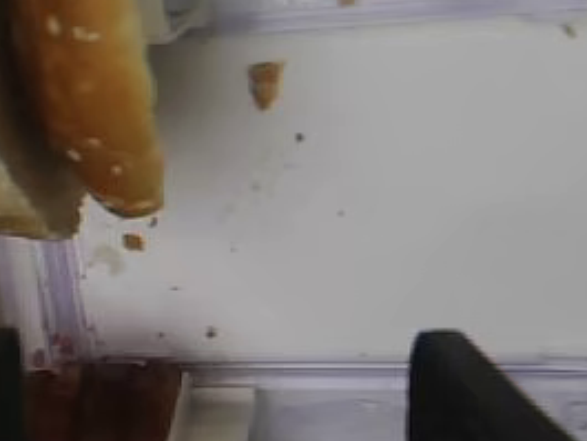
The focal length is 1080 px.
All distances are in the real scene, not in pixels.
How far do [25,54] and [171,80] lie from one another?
79mm

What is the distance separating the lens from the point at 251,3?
28.1cm

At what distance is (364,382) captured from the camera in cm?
31.6

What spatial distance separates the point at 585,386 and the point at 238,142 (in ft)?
0.38

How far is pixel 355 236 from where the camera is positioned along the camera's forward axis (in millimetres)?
301

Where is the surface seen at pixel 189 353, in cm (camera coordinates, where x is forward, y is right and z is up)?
(32.0, -3.1, -3.9)

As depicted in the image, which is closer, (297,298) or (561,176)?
(561,176)

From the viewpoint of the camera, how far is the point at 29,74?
0.22 metres

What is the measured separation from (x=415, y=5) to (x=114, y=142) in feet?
0.33

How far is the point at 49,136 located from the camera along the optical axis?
22.2 cm

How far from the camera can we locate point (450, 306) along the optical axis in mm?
305

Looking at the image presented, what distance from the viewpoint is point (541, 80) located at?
0.28 meters

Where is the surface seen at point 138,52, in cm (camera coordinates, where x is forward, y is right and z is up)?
(20.4, -3.0, 3.2)

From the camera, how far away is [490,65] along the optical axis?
28.0cm

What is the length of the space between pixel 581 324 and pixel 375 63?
9.0 cm

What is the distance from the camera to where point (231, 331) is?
0.32 m

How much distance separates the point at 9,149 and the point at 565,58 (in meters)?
0.14

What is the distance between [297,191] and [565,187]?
0.07 metres

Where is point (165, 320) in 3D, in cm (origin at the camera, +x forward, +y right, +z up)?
(31.7, -3.8, -2.9)

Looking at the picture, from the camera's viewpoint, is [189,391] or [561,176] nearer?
[561,176]
